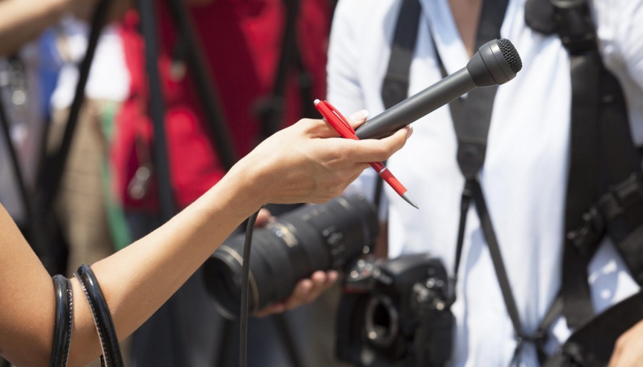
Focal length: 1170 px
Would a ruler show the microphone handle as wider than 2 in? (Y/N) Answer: N.
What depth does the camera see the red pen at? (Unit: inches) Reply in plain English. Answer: The camera is 46.1 in from the red pen.
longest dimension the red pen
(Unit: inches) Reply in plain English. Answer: It's 5.9 in long.
